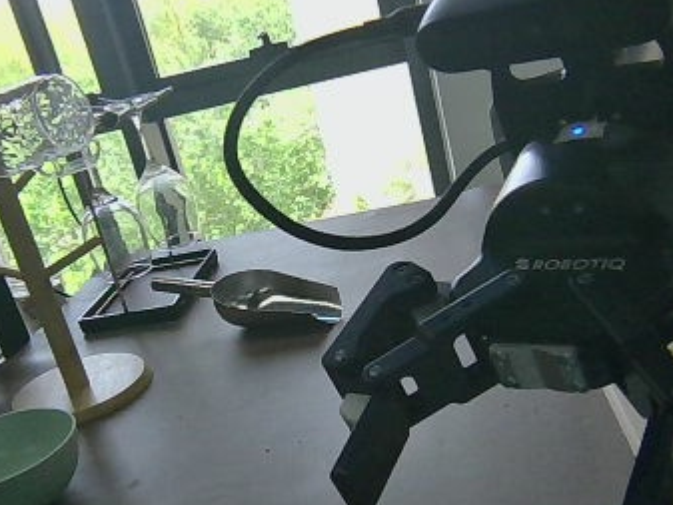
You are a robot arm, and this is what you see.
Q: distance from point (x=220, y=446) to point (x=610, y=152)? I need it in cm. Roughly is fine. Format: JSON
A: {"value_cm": 54}
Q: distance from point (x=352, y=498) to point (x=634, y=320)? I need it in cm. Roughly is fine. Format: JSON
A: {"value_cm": 11}
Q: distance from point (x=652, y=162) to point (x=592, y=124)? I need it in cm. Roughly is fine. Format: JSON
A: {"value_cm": 3}
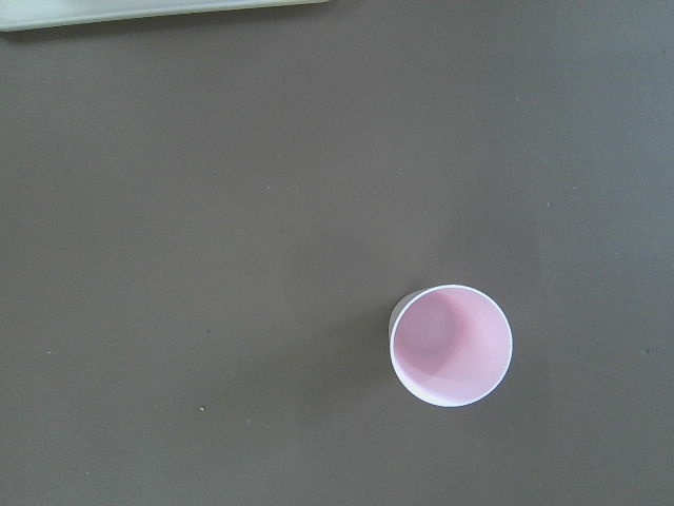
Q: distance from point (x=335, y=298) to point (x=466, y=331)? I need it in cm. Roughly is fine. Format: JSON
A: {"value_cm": 10}
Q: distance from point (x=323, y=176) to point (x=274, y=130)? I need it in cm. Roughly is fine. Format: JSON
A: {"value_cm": 5}
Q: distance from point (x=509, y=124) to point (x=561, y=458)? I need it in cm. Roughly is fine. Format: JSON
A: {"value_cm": 27}
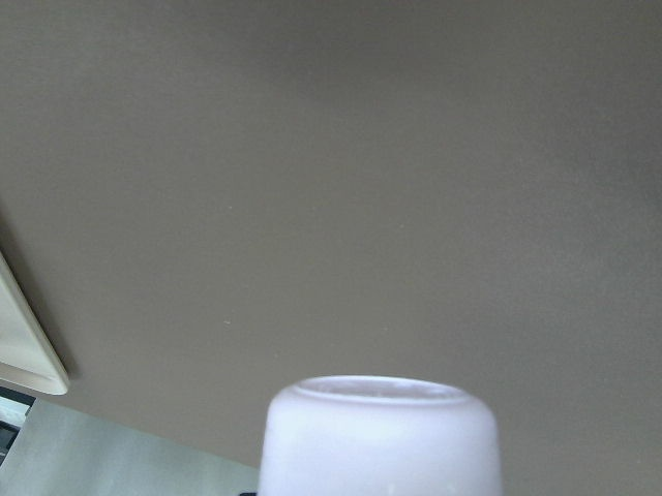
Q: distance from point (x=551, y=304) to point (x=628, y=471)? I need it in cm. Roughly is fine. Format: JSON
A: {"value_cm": 20}
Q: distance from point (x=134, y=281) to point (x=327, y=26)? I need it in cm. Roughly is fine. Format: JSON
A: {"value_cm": 22}
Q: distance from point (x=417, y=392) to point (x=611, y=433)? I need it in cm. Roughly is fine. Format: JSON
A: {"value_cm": 25}
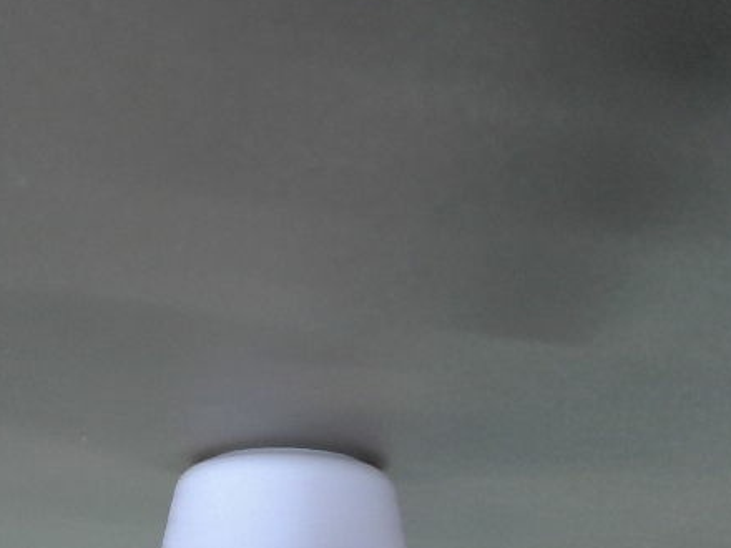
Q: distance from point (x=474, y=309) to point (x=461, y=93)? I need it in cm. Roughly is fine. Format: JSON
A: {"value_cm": 5}
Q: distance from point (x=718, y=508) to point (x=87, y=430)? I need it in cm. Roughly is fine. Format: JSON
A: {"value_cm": 20}
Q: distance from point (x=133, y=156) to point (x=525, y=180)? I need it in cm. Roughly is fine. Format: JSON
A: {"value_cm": 4}
